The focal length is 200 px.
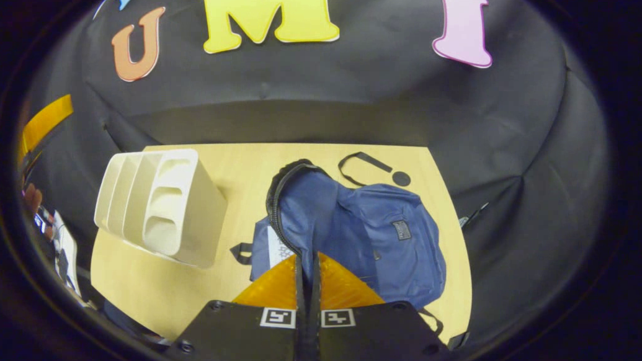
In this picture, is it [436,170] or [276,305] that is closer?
[276,305]

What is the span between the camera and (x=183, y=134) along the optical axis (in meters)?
0.66

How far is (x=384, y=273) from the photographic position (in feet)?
1.09

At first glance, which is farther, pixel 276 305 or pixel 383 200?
pixel 383 200

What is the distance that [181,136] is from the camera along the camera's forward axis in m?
0.66

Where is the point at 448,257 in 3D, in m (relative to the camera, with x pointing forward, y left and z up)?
(0.385, -0.308, -0.202)

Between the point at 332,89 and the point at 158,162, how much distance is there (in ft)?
1.54

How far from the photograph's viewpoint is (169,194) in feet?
1.10

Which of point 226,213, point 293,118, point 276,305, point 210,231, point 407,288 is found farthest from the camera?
point 293,118

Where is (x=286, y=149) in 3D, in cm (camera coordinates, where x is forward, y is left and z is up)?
(64.9, 11.1, 11.4)

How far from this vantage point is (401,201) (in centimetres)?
43.0

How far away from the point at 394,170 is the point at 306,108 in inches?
12.79

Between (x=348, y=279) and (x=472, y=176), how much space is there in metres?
0.79

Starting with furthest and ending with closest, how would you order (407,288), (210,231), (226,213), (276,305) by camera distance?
(226,213) → (210,231) → (407,288) → (276,305)

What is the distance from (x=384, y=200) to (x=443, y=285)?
9.69 inches

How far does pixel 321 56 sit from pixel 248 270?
1.879 feet

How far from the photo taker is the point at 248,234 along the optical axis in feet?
1.43

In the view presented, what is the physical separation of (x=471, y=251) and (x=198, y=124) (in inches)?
52.10

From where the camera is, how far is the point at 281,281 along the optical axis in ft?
0.33

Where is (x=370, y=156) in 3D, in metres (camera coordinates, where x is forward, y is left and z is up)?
(0.621, -0.153, 0.085)

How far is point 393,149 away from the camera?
646 millimetres

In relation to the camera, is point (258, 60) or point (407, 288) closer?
point (407, 288)

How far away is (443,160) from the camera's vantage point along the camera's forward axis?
62.6 cm
